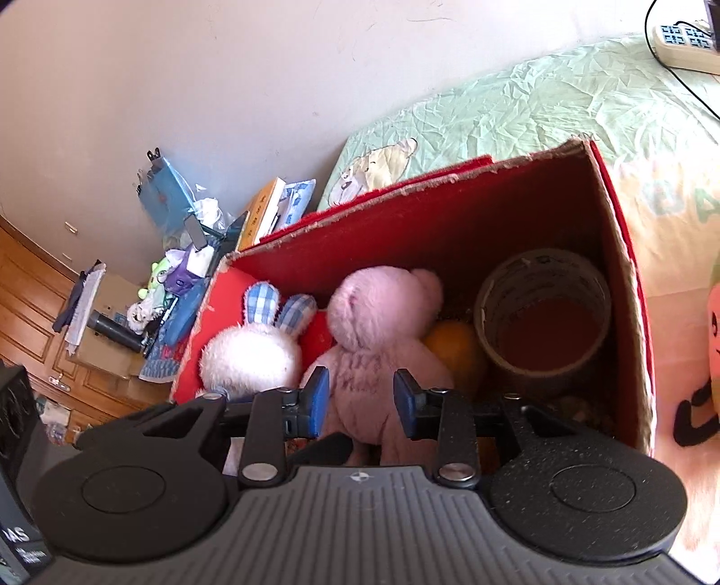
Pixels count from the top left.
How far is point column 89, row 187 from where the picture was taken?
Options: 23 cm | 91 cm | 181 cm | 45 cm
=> 91 cm
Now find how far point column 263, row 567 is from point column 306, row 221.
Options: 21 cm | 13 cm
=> 21 cm
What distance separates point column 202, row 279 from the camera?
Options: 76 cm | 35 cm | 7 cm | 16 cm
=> 76 cm
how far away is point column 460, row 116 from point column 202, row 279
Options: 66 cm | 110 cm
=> 66 cm
